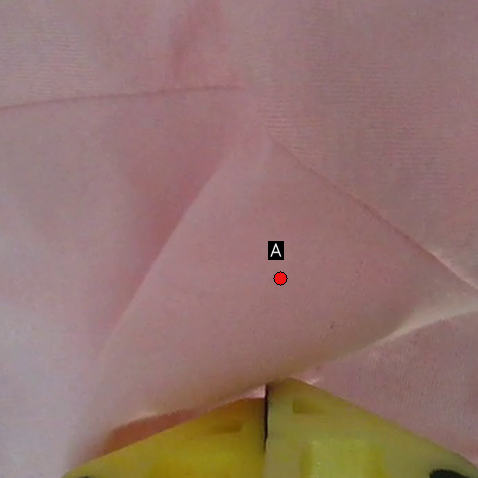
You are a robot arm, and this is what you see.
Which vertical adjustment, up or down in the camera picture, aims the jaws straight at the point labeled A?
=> up
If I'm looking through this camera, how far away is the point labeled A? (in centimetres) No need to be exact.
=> 10 cm
